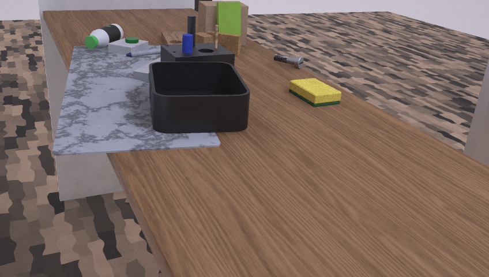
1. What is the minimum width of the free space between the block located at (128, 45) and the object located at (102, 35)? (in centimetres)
1.5cm
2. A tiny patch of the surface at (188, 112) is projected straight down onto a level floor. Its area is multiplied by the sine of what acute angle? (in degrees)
0 deg
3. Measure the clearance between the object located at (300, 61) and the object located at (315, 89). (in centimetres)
14.0cm
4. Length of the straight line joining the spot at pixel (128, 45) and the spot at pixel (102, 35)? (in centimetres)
7.4cm
